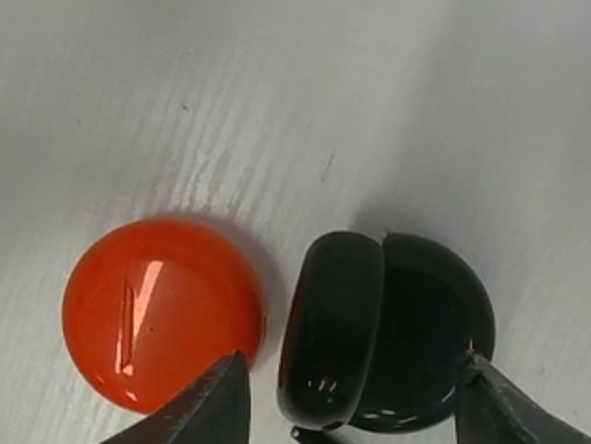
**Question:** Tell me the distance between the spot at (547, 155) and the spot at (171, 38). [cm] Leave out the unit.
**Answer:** 9.7

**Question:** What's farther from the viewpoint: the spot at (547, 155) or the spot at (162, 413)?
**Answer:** spot at (547, 155)

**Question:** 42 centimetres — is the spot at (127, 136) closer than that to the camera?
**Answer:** Yes.

